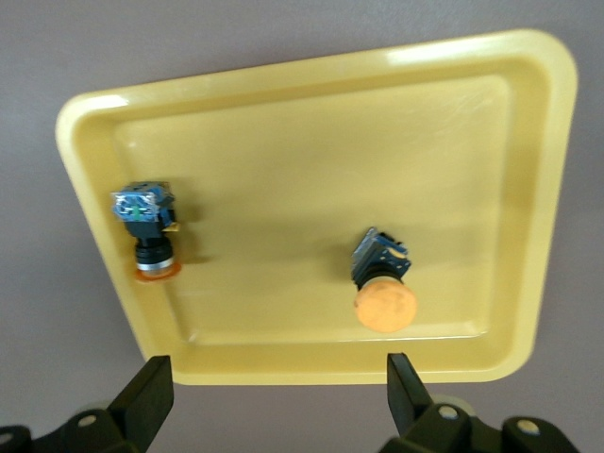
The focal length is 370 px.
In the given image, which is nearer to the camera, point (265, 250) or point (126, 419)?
point (126, 419)

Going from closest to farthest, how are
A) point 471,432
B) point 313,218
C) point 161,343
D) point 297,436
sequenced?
point 471,432 < point 313,218 < point 161,343 < point 297,436

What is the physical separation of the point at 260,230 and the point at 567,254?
9.36 inches

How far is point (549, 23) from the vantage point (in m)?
0.214

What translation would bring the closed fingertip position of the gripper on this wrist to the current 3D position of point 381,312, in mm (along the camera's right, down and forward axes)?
(59, -7, 64)

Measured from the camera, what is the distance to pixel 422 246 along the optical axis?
289mm

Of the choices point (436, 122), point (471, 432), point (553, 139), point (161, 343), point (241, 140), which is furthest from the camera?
point (161, 343)

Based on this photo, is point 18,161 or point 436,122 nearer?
point 436,122

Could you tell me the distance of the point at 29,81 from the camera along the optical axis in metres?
0.265

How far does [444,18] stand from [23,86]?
29.7 centimetres

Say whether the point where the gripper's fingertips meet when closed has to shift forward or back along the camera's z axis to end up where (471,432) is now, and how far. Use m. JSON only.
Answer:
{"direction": "back", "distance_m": 0.066}

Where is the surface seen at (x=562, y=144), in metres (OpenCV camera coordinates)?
(0.155, -0.050, 0.217)

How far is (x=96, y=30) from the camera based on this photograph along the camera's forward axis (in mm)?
245

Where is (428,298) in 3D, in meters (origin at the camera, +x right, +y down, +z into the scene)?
(0.106, 0.060, 0.310)

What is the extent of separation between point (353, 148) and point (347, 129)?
0.014m

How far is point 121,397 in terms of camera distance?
11.7 centimetres

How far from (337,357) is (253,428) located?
15.6 cm

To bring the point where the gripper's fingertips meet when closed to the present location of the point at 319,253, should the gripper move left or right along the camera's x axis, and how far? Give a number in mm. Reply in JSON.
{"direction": "right", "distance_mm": 23}

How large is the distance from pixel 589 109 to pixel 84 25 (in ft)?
1.103

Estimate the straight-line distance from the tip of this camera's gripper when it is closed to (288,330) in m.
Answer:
0.182

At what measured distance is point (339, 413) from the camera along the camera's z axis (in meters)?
0.379

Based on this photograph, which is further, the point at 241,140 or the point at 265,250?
the point at 265,250

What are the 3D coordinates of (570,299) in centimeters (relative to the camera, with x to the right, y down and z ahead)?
(21.5, 5.8, 29.2)

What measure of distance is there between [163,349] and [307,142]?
0.770 feet

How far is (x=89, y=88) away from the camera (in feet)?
0.862

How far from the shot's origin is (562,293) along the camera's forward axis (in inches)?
11.43

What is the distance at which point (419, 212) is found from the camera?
0.277 meters
